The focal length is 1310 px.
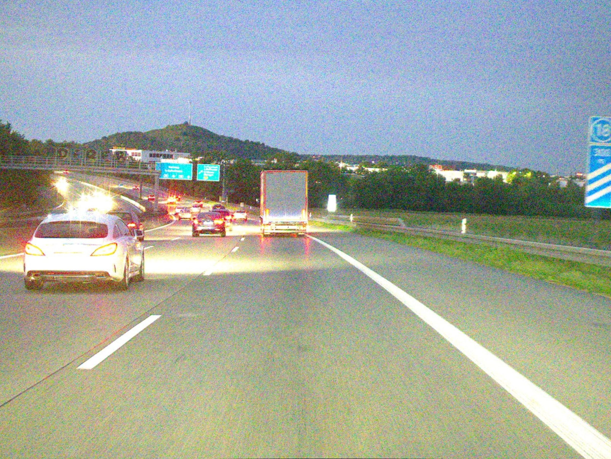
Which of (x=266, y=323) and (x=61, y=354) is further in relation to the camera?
(x=266, y=323)

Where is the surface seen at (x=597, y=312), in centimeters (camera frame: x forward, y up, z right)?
(1959, -124, 438)

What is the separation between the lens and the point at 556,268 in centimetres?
3000

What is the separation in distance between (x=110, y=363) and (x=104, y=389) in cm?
188

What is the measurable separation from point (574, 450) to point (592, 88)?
24045 mm

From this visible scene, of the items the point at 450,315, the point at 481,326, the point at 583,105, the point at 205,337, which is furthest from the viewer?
the point at 583,105

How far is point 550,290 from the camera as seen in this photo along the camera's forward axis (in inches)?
993

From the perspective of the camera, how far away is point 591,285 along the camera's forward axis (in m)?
25.5

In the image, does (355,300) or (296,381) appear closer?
(296,381)

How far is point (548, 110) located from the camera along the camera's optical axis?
31.5 m

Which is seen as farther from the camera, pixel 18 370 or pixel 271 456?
pixel 18 370

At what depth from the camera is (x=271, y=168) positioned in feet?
240

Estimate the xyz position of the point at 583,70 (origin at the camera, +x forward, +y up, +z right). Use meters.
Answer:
(31.20, 3.78, 6.65)

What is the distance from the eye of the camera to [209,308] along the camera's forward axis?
20068mm

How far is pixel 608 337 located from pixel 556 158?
648 inches

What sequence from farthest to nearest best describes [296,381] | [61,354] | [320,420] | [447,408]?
[61,354]
[296,381]
[447,408]
[320,420]

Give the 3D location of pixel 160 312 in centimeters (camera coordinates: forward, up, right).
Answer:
(1922, -121, -213)

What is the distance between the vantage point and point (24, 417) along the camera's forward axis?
31.3 ft

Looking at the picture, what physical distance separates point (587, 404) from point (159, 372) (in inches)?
160

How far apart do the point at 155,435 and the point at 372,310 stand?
11402 millimetres

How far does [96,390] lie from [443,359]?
4.02 meters

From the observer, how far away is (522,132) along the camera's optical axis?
104 ft

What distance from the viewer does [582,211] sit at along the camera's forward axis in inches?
1240
